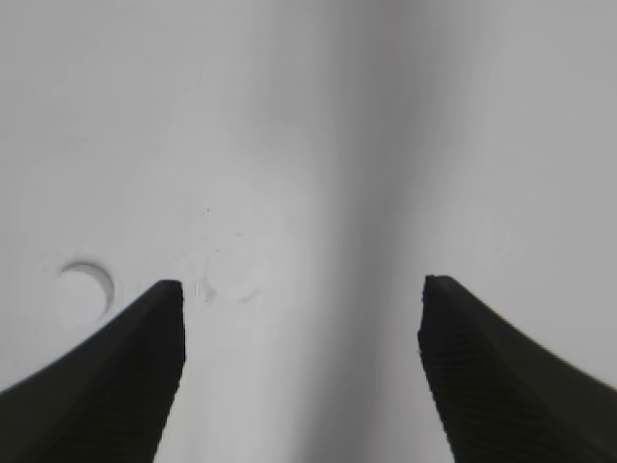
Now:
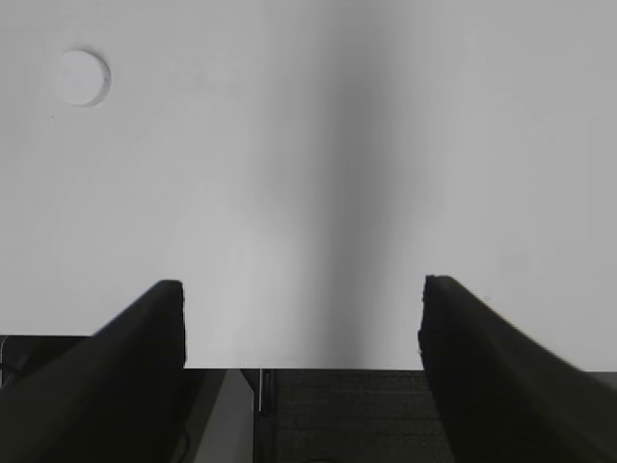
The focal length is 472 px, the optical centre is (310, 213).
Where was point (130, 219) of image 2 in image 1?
hidden
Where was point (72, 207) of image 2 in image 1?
hidden
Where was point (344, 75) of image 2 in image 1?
[354, 304]
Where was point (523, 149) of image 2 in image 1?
hidden
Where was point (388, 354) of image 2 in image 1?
out of view
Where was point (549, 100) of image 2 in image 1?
[578, 339]
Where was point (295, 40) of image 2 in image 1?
[301, 265]
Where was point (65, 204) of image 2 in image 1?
hidden
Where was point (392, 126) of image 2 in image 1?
[404, 357]
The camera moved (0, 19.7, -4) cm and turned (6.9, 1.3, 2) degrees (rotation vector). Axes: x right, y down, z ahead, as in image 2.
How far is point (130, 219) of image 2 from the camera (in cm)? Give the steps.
Match in image 1: hidden, so can't triangulate
Depth ≈ 35.2 cm
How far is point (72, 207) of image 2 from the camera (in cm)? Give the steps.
Match in image 1: hidden, so can't triangulate
Depth ≈ 35.2 cm
